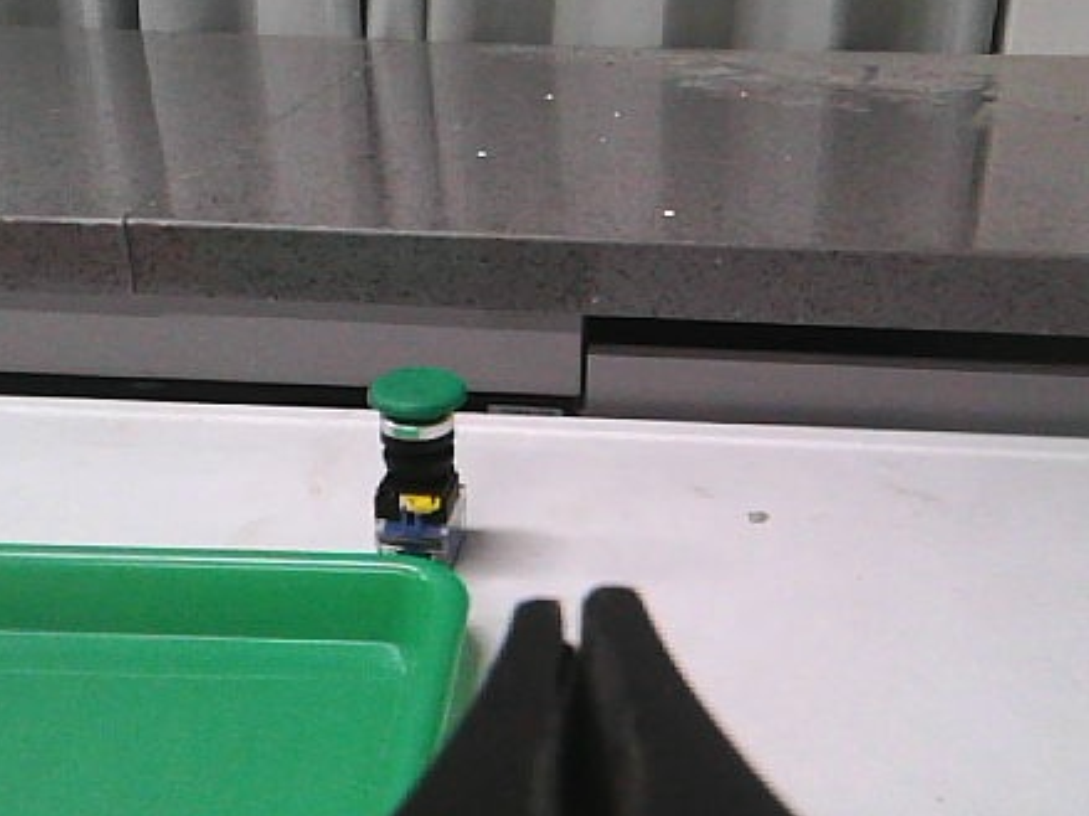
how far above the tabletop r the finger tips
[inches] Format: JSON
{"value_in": 7.8}
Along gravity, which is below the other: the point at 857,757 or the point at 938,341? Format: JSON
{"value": "point at 857,757"}
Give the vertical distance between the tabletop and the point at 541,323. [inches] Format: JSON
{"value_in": 1.9}
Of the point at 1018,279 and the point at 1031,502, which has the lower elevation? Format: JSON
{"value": "point at 1031,502"}
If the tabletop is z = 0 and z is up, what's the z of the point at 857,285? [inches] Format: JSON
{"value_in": 3.0}
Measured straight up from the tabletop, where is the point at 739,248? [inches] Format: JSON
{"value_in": 3.6}
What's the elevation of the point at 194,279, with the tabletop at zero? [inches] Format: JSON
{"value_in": 2.6}
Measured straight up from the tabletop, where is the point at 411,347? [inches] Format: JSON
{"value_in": 1.3}
